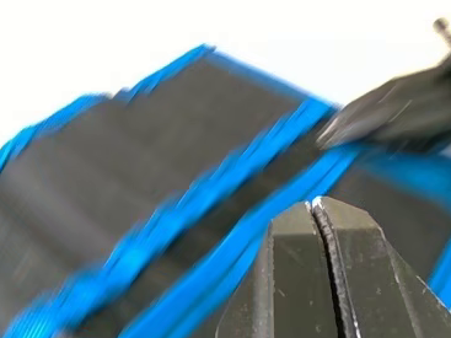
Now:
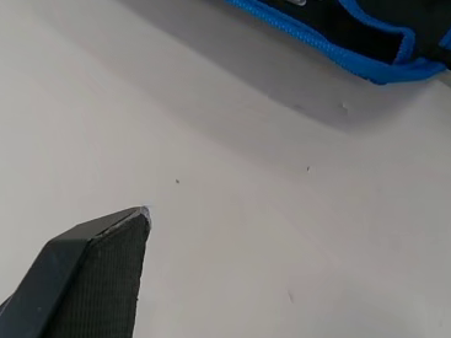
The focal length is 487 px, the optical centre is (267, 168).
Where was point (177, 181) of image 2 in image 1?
out of view
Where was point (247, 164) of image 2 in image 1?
out of view
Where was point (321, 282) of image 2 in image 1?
out of view
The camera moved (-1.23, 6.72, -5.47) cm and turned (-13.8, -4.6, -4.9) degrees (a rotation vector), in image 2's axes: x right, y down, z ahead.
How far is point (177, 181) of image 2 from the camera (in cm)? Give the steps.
Same point in image 1: out of view, so can't triangulate
Depth by eye ≈ 16.3 cm
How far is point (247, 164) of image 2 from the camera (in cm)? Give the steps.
Same point in image 1: out of view, so can't triangulate
Depth by eye ≈ 17.0 cm
